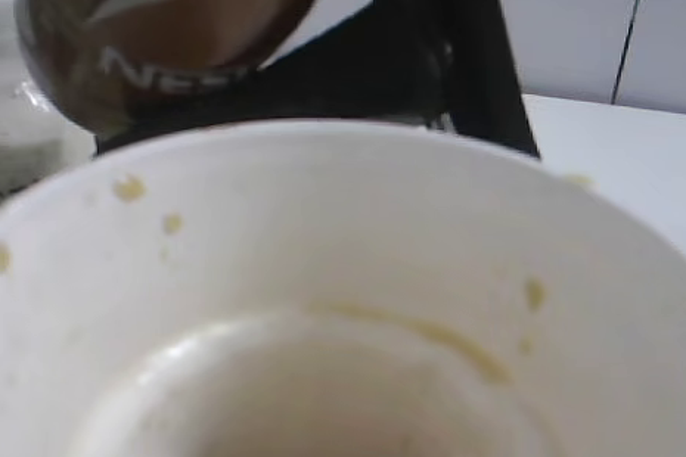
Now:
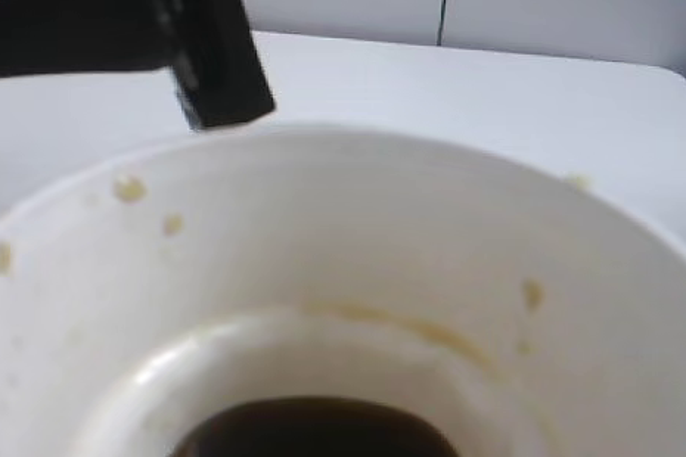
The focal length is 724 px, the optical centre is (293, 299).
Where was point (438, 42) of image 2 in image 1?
[612, 100]
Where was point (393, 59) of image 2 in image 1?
[559, 113]
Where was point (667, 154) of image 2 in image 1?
out of view
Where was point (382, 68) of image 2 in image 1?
[548, 121]
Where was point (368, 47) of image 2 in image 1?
[533, 100]
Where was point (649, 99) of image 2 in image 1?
out of view
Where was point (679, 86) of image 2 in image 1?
out of view
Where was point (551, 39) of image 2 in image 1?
out of view
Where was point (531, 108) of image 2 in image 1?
out of view
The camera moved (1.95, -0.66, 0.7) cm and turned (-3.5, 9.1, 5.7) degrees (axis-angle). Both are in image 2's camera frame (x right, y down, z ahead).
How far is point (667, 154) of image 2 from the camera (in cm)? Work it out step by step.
Match in image 1: out of view, so can't triangulate
Depth by eye ≈ 45.1 cm
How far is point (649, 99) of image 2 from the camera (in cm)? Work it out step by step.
Match in image 1: out of view, so can't triangulate
Depth by eye ≈ 51.7 cm
